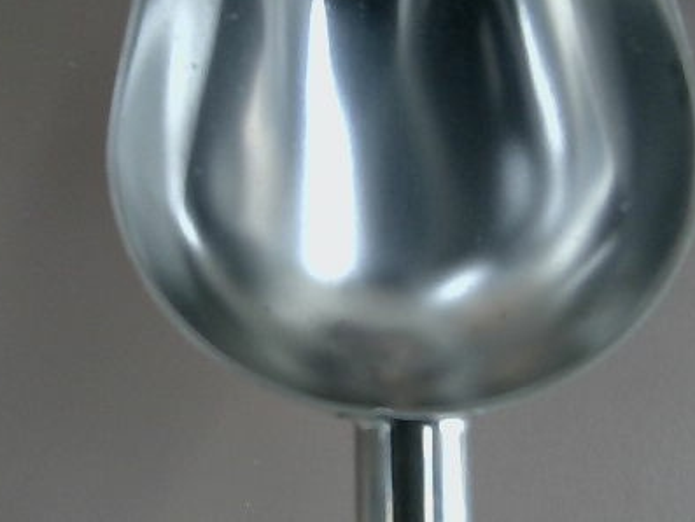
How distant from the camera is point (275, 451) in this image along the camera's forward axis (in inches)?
13.73

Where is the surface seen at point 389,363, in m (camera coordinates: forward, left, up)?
(0.141, -0.007, -0.018)

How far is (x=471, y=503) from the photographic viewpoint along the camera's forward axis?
1.171 ft

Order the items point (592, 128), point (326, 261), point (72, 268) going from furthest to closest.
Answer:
point (72, 268)
point (592, 128)
point (326, 261)

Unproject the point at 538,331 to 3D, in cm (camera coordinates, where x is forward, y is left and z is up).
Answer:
(15.2, -3.6, -1.3)

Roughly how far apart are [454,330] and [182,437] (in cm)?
23.0

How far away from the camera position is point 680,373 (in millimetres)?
350

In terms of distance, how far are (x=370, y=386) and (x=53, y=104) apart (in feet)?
0.759

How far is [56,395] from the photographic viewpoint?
34.0 cm

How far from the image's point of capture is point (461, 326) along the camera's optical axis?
0.472 ft

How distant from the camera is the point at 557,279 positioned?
0.153 m

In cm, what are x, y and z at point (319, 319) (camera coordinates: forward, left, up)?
(14.1, 0.5, -1.0)

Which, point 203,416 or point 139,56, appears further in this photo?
point 203,416

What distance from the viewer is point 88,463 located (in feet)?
1.134

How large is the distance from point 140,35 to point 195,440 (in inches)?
8.82

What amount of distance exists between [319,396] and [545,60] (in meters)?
0.080

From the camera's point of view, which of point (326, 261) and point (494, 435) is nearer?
point (326, 261)

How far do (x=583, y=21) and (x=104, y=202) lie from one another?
0.680 feet

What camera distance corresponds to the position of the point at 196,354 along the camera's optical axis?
1.116ft

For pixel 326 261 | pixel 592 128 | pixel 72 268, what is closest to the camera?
pixel 326 261

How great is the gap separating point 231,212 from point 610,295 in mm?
80

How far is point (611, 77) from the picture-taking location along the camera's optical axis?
19.6 cm

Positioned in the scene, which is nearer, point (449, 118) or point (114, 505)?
point (449, 118)
